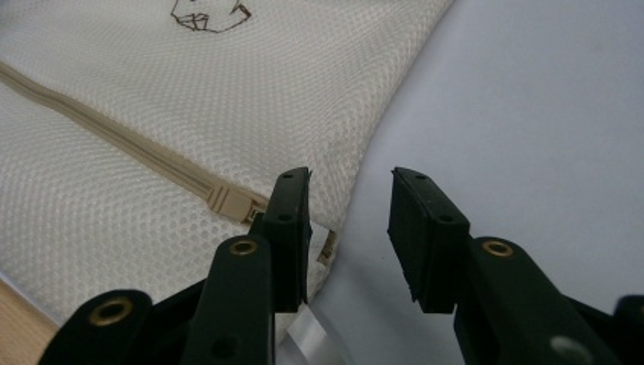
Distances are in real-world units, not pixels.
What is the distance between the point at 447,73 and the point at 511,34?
4.9 cm

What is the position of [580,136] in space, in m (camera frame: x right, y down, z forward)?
(0.118, -0.021, 0.149)

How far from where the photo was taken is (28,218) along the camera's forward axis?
0.444ft

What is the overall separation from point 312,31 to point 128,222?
141mm

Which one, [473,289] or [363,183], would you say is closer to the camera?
[473,289]

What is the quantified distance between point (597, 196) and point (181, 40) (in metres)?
0.229

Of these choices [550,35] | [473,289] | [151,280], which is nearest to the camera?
[473,289]

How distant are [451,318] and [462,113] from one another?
3.74 inches

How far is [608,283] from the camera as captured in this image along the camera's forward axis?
11.9 centimetres

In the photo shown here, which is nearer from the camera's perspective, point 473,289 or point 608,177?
point 473,289

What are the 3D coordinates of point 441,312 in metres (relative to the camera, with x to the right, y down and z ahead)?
(0.029, 0.032, 0.080)

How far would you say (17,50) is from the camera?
214 mm

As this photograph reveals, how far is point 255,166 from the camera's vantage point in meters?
0.140

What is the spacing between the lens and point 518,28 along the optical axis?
0.186m

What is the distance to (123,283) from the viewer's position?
11.5cm

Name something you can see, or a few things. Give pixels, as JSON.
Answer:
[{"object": "mesh bag", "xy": [189, 98]}]

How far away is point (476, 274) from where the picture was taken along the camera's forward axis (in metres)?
0.065

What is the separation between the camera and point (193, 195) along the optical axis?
0.131 metres
